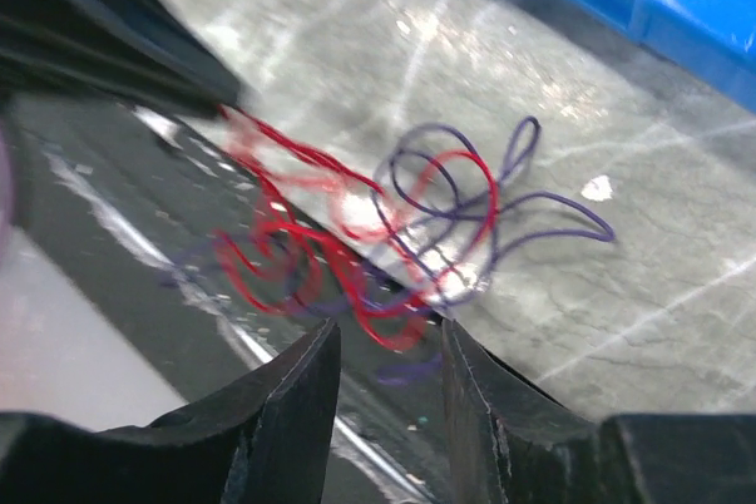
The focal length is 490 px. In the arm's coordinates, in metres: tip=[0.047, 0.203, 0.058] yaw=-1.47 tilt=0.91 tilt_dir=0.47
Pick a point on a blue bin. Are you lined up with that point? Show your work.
Blue bin: pixel (725, 24)
Where the gripper would land if it went straight down: (451, 310)
Gap right in the image: about 0.085 m
Gap up in the image: about 0.077 m
Image right, in the arm's axes = (cos(yaw), sin(yaw)) = (cos(-1.47), sin(-1.47)) = (0.101, -0.995)
Image up, in the arm's axes = (-sin(yaw), cos(yaw)) = (0.995, 0.101)
Move = gap right * image right + gap up * image up = 0.085 * (0.101, -0.995) + 0.077 * (0.995, 0.101) = (0.085, -0.077) m
Target = tip + move = (0.047, 0.203) + (0.085, -0.077) = (0.132, 0.126) m
Length of the move = sqrt(0.085^2 + (-0.077)^2) = 0.115 m
Lined up (within 0.02 m)? 0.115 >= 0.02, so no
